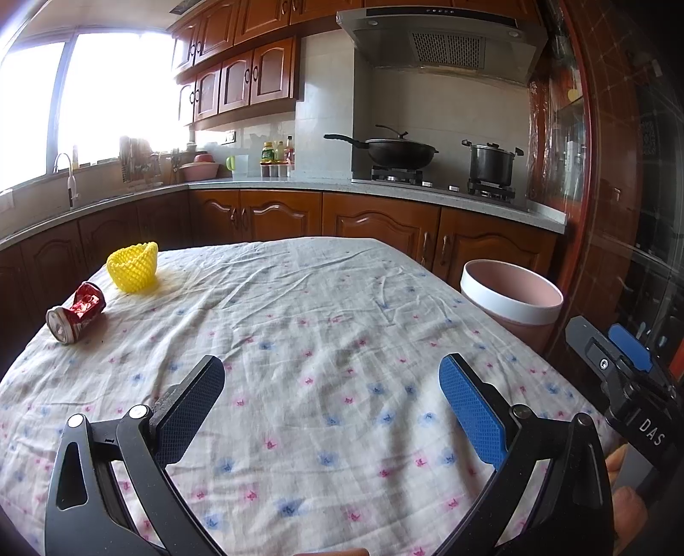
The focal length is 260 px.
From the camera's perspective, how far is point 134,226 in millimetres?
1089

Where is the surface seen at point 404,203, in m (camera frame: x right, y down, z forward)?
(0.261, -0.270, 0.864)

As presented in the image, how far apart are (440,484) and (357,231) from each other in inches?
36.29

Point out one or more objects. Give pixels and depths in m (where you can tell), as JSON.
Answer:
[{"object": "yellow foam net", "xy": [133, 266]}, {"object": "crushed can", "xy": [76, 312]}, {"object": "table", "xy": [325, 300], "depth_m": 0.347}]

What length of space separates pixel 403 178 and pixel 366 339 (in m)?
0.98

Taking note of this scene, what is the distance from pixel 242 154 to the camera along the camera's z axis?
1709 millimetres

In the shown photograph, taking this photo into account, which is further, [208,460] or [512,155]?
[512,155]

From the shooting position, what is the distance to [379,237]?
953 millimetres

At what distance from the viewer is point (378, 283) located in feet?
1.31

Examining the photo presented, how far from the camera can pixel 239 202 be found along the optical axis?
3.917ft

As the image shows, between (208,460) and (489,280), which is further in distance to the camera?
(489,280)

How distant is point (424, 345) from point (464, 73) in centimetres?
146.1

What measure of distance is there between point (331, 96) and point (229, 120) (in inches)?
36.45

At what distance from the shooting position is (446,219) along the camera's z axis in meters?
0.82

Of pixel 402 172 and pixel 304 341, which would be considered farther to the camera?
pixel 402 172

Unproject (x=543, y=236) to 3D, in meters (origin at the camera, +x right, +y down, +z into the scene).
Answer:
(0.728, -0.153, 0.665)

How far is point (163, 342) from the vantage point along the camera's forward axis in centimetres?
24.1

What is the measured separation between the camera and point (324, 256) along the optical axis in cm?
50.1
